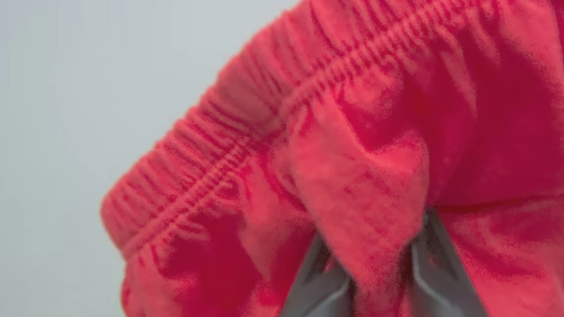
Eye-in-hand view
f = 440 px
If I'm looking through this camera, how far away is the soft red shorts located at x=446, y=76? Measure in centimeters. 7.8 centimeters
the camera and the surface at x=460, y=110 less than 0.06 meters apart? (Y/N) N
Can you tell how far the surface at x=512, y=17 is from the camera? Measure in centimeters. 7.0 centimeters
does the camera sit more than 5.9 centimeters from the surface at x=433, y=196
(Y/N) Y
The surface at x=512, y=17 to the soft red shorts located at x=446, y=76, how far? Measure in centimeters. 1.5 centimeters
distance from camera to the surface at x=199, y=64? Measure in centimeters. 52.6 centimeters
